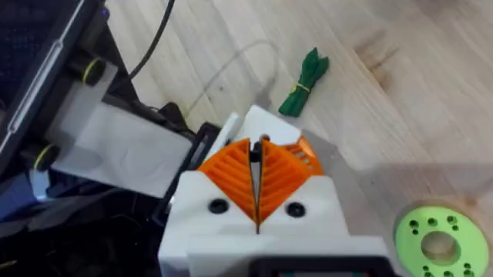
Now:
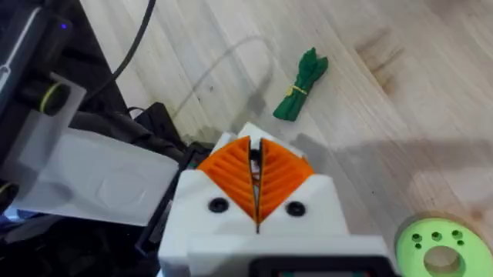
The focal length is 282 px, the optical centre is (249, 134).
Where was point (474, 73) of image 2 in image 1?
[464, 69]
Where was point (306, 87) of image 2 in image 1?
[309, 85]
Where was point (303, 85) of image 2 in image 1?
[306, 82]
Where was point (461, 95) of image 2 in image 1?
[453, 90]
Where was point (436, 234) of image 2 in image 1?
[432, 220]
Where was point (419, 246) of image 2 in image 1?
[416, 232]
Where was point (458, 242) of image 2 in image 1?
[453, 227]
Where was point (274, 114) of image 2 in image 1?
[279, 110]
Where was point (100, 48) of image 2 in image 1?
[119, 54]
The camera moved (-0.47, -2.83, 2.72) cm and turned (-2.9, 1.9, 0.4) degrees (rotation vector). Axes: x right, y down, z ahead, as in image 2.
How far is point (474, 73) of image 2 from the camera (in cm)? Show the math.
In image 1: (464, 69)
Lens distortion: small
With the camera's turn undone = (464, 69) rotated by (2.9, -1.9, -0.4) degrees = (452, 54)
Disparity in x = 452 − 474 = -22 px
Pixels from centre = 452 − 249 = 203 px
Depth = (focal length × move right − pixels from centre × move ahead) ÷ disparity = (282 × (-0.47) − 203 × 2.72) ÷ (-22) = (-132.54 − 552.16) ÷ (-22) = -684.7 ÷ (-22) = 31.1 cm
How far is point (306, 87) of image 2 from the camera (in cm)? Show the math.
In image 1: (309, 85)
Lens distortion: small
With the camera's turn undone = (309, 85) rotated by (2.9, -1.9, -0.4) degrees = (299, 70)
Disparity in y = 70 − 87 = -17 px
Pixels from centre = 70 − 134 = -64 px
Depth = (focal length × move down − pixels from centre × move ahead) ÷ disparity = (282 × (-2.83) − (-64) × 2.72) ÷ (-17) = (-798.06 − (-174.08)) ÷ (-17) = -623.98 ÷ (-17) = 36.7 cm
